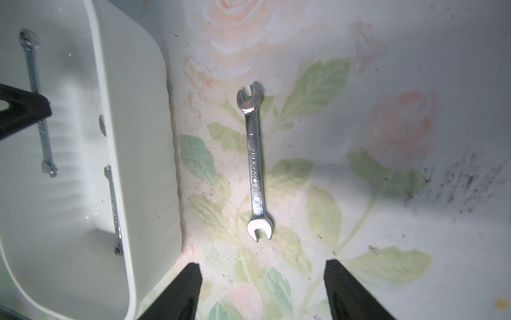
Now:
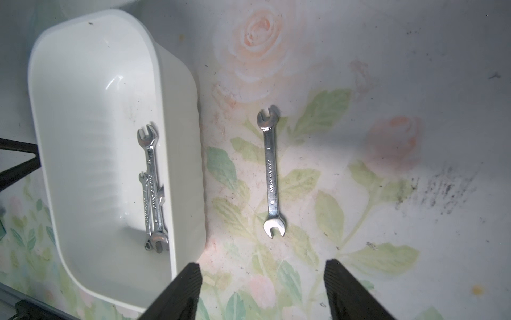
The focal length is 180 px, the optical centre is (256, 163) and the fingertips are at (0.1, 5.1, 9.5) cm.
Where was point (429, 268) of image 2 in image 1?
[443, 277]
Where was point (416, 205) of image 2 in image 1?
[429, 202]
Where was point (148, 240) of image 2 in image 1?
[118, 243]
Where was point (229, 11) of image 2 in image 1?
out of view
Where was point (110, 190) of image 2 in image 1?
[73, 187]
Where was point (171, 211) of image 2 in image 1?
[123, 209]
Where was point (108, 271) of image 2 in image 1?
[66, 282]
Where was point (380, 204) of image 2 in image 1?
[385, 201]
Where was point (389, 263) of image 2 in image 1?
[395, 271]
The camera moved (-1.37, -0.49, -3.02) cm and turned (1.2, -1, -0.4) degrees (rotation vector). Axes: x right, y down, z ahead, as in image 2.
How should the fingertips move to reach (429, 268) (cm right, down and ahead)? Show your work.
Same point in image 1: (443, 277)
Lens distortion: small
Corrected for the turn = (443, 277) rotated by (-1.2, 1, 0.4) degrees = (451, 286)
Parallax in x = 451 - 429 = 22 px
Pixels from centre = 451 - 256 = 195 px
Depth = (focal length * move right - pixels from centre * move ahead) / parallax = (180 * (-1.37) - 195 * (-3.02)) / 22 = (-246.6 - (-588.9)) / 22 = 342.3 / 22 = 15.6 cm
Right of the camera ~ 15.2 cm
Down from the camera ~ 8.6 cm
Offset = (right, down, depth) - fingertips = (15.2, 8.6, 15.6) - (0.1, 5.1, 9.5) = (15.1, 3.5, 6.1) cm
If I closed now, would that point be between the fingertips? no
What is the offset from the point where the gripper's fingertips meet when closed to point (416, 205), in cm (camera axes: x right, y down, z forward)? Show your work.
Same point in image 1: (429, 202)
Lens distortion: small
Corrected for the turn = (429, 202) rotated by (-1.2, 1, 0.4) degrees = (436, 208)
Parallax in x = 436 - 416 = 20 px
Pixels from centre = 436 - 256 = 180 px
Depth = (focal length * move right - pixels from centre * move ahead) / parallax = (180 * (-1.37) - 180 * (-3.02)) / 20 = (-246.6 - (-543.6)) / 20 = 297 / 20 = 14.8 cm
Right of the camera ~ 13.3 cm
Down from the camera ~ 3.2 cm
Offset = (right, down, depth) - fingertips = (13.3, 3.2, 14.8) - (0.1, 5.1, 9.5) = (13.2, -1.9, 5.3) cm
If I closed now, would that point be between the fingertips? no
